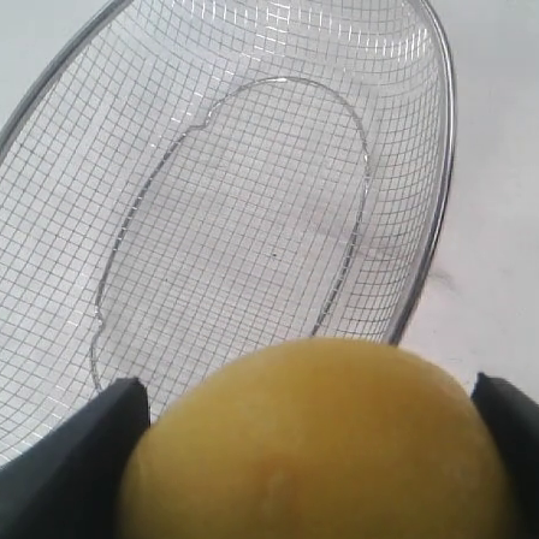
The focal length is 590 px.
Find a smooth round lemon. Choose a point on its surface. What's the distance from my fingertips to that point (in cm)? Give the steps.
Where the fingertips would meet: at (311, 419), depth: about 12.0 cm
Smooth round lemon: at (324, 457), depth: about 8.0 cm
Forward = object depth - fingertip depth = 8.0 - 12.0 = -4.0 cm
Right of the fingertips: about 0.1 cm
Down from the fingertips: about -0.5 cm
Distance = sqrt(forward^2 + right^2 + down^2) = sqrt((-4.0)^2 + 0.1^2 + (-0.5)^2) = 4.0 cm
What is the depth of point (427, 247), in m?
0.233
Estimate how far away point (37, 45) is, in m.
0.400
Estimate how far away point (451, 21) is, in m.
0.343
